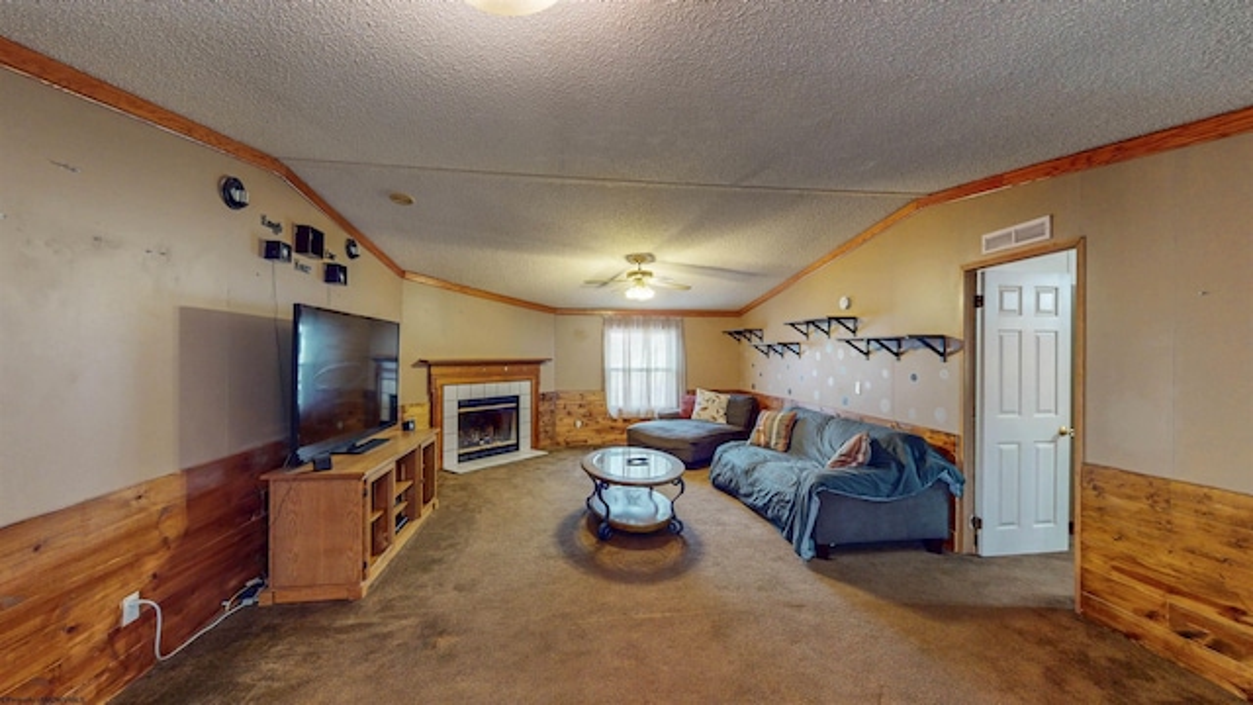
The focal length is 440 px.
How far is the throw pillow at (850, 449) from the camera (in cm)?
322.9
